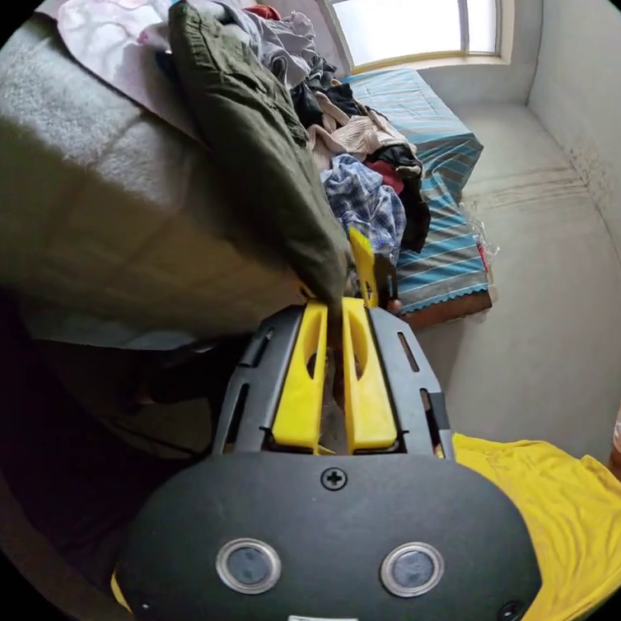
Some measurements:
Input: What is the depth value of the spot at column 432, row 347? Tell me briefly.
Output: The spot at column 432, row 347 sits about 158 cm away.
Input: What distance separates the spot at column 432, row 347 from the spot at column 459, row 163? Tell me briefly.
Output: They're about 134 cm apart.
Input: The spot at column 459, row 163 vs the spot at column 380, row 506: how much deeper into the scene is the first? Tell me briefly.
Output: By about 111 cm.
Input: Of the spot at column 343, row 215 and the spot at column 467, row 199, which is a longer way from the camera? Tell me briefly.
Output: The spot at column 467, row 199 is farther.
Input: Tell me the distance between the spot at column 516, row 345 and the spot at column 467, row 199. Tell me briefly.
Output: ~129 cm
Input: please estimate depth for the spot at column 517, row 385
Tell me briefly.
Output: Maybe 127 cm.
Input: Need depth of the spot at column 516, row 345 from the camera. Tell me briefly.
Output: I'd estimate 132 cm.
